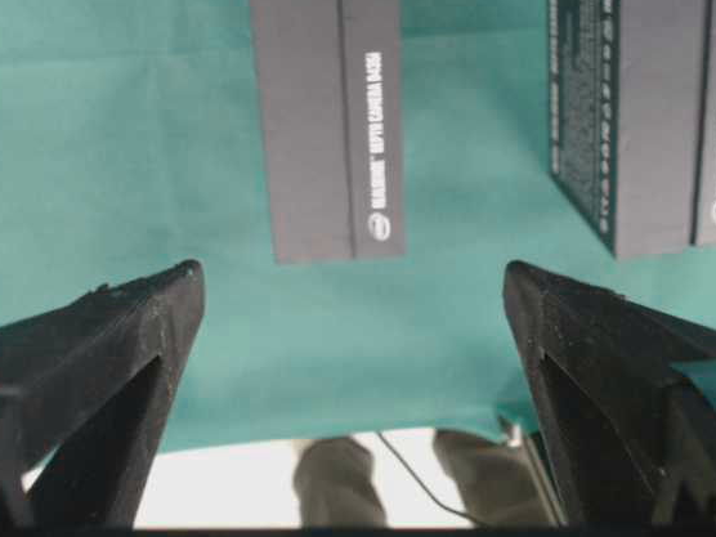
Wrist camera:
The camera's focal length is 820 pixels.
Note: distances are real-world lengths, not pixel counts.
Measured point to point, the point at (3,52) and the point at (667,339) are 34 cm apart.
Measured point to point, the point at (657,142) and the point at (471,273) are 14 cm apart.
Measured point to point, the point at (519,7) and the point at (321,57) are 13 cm apart.
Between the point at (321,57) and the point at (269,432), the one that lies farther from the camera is the point at (269,432).
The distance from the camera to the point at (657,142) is 33 cm.
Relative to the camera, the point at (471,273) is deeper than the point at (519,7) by 6 cm.
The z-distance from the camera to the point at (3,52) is 36 cm.
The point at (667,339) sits 11 cm from the camera.
